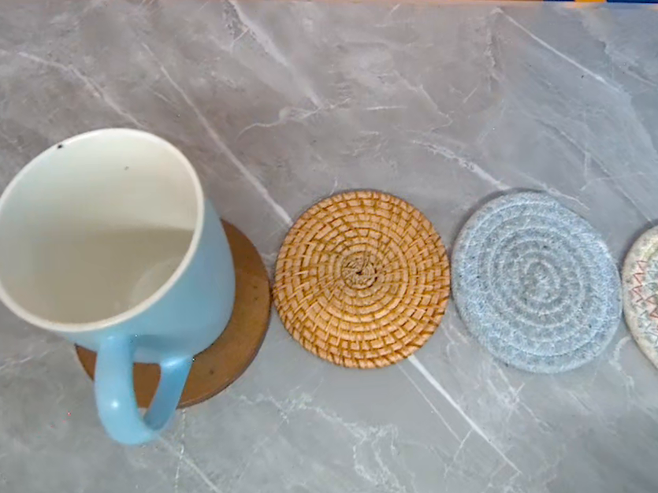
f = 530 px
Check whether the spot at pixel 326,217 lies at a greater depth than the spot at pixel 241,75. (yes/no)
No.
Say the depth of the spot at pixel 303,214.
13.4 inches.
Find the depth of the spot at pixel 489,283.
12.3 inches.
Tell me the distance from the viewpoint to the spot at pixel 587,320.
11.7 inches.
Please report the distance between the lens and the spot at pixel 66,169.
9.6 inches.
